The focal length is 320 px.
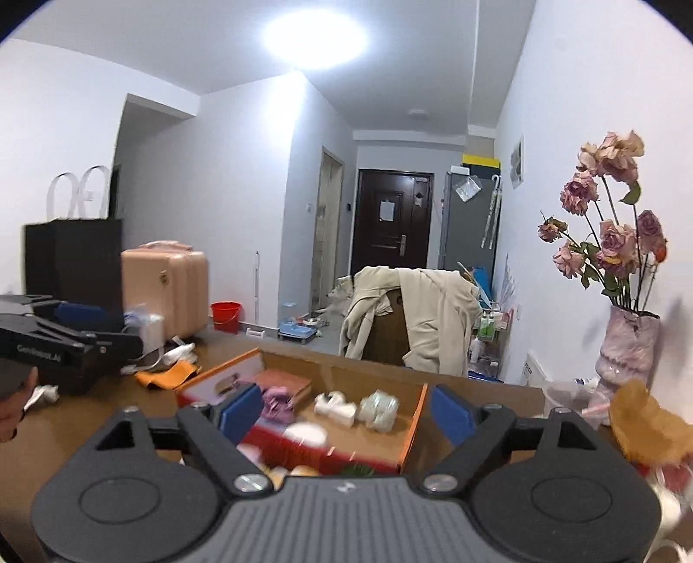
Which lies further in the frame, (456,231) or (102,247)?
(456,231)

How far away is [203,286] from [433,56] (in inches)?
105.59

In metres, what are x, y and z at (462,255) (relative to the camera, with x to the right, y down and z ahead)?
(1.091, -0.550, 2.936)

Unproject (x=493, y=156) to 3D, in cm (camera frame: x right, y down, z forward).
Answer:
(165.8, -178.3, 310.4)

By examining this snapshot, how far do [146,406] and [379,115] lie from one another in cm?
425.1

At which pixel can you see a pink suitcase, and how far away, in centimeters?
[165, 290], 71.2 centimeters

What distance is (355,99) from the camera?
3.19m

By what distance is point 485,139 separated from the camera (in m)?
3.11

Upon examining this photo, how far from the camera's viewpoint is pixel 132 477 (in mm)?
47

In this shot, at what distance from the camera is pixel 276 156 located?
108.79 inches

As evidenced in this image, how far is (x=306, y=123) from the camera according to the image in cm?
290.3

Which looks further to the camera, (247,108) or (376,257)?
(376,257)

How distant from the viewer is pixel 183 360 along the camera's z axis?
606 mm

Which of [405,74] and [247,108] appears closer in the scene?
[405,74]

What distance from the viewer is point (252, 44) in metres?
1.96

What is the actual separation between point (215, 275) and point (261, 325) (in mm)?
741

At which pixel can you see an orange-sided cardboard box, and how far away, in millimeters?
(414, 429), 379 millimeters

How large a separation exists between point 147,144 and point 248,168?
1.84 metres

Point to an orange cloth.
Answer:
(167, 375)

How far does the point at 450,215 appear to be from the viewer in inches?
113.67

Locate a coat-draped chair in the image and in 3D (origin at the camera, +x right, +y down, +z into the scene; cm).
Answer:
(416, 321), at (26.1, 3.1, 123.0)
